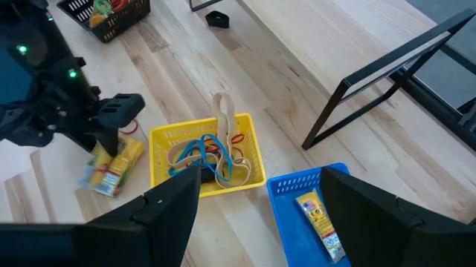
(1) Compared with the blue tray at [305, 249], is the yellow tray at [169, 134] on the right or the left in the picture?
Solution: Left.
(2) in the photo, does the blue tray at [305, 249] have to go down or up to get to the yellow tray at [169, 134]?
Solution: Up.
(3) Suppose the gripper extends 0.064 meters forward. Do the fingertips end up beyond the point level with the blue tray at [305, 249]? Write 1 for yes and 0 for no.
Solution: 0
